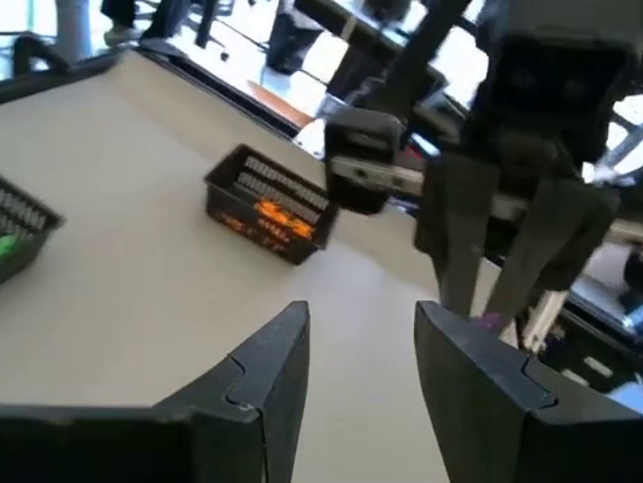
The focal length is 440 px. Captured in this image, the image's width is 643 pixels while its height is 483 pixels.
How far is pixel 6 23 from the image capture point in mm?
2089

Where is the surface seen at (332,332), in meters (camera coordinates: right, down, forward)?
(0.012, 0.097, 0.465)

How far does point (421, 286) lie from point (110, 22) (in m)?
2.642

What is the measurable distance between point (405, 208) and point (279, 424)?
26.03 inches

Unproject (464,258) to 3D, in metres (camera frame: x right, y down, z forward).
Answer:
(0.056, 0.007, 0.174)

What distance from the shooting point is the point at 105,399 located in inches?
12.17

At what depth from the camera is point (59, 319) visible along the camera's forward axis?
13.16 inches

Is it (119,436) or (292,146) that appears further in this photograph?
(292,146)

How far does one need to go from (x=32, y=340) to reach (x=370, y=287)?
361 millimetres

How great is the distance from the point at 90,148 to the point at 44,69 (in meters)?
0.155

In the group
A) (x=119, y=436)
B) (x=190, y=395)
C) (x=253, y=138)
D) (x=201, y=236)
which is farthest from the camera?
(x=253, y=138)

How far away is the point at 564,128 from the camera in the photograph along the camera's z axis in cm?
18.6

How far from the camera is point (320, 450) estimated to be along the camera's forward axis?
0.360 metres

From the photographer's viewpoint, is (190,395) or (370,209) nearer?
(190,395)

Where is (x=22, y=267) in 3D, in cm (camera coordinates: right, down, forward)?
(-24.3, 2.1, 34.1)

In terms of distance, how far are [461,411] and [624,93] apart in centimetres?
16.2

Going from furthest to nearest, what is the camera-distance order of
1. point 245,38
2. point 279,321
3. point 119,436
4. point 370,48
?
point 245,38 → point 370,48 → point 279,321 → point 119,436

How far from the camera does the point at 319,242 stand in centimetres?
49.9

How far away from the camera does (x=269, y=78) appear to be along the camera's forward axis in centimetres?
304.6

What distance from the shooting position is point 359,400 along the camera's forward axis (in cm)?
41.7

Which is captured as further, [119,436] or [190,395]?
[190,395]

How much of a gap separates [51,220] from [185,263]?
13.0 cm

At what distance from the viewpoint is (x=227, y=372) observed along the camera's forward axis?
0.068 meters
